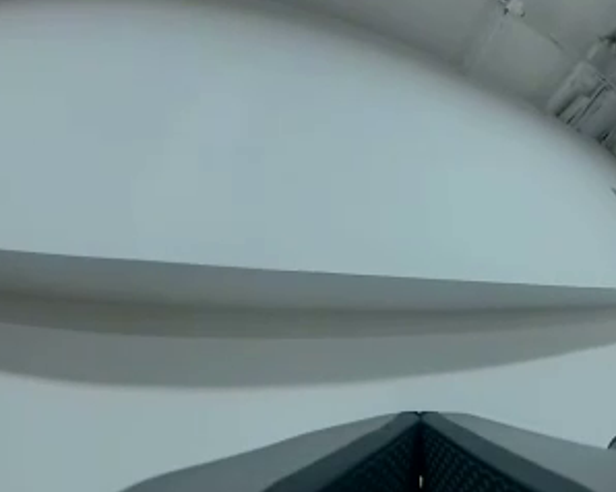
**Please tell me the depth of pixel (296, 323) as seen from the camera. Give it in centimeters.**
67.7 cm or so.

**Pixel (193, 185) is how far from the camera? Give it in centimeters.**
Looks like 64.6 cm.

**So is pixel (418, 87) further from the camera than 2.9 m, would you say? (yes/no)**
No

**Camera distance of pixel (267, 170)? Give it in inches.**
The camera is 28.0 in from pixel (267, 170).

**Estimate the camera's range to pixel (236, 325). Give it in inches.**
Roughly 25.8 in.

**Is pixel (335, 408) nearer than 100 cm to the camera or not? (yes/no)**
Yes

